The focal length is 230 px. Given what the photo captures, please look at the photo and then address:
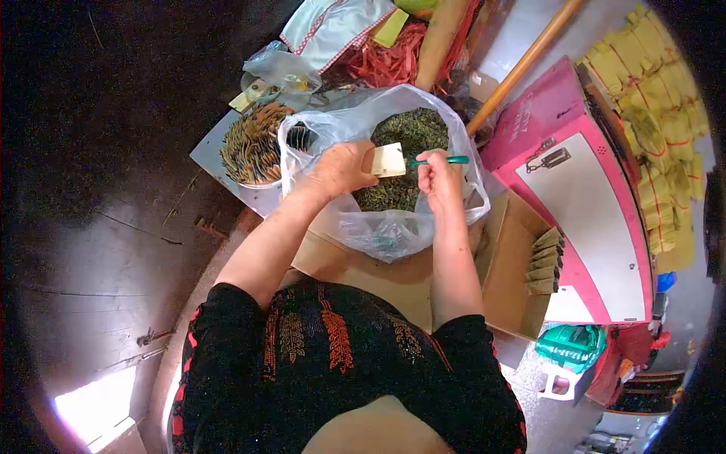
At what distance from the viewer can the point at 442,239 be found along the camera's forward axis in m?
0.353

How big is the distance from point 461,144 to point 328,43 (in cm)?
39.3

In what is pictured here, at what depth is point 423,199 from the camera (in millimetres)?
420

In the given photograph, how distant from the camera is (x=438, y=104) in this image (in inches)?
15.04

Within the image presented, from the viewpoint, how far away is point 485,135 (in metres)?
0.761

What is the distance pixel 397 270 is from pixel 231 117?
1.745 ft

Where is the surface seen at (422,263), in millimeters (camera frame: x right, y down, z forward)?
(107, 78, 458)

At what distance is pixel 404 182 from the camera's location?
432mm

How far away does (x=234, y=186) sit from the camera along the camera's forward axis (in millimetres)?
427

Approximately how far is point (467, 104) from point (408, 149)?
0.591 metres

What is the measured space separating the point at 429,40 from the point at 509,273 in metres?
0.626

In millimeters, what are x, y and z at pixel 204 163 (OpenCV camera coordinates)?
(-380, -142, 423)

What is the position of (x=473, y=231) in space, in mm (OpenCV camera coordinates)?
(278, 18, 577)

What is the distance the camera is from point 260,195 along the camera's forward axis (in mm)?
438

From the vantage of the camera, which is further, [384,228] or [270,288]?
[384,228]

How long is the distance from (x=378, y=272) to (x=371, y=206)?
0.140 m

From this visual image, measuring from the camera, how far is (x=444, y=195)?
1.127ft

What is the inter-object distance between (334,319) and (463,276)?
205 mm

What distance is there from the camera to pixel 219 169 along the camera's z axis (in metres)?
0.426
